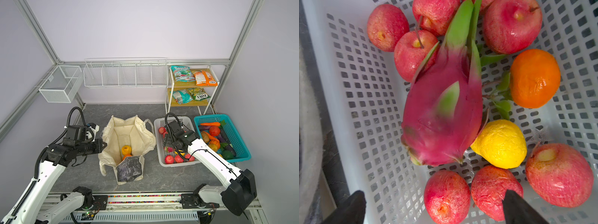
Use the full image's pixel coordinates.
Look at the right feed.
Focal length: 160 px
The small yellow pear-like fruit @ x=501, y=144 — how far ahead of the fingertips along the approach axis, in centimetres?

about 7.7 centimetres

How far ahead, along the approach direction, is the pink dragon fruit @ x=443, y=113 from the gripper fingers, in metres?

about 0.063 metres

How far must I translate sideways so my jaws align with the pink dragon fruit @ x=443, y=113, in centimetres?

1.0 centimetres right

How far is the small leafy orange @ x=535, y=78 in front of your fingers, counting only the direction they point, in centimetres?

about 9.6 centimetres

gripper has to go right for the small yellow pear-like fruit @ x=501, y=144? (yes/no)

yes

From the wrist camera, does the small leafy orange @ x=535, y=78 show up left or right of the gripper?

right

